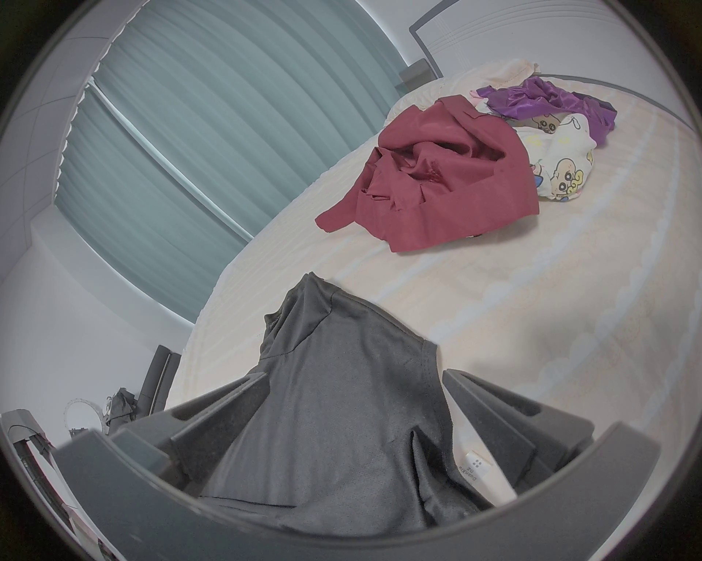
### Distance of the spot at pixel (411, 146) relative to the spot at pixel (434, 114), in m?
0.061 metres

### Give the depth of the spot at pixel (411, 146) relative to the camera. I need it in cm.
24.6 centimetres

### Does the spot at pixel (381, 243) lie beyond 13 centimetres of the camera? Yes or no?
yes

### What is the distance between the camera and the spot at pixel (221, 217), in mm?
1348 millimetres

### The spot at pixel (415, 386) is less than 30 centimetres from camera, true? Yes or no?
yes

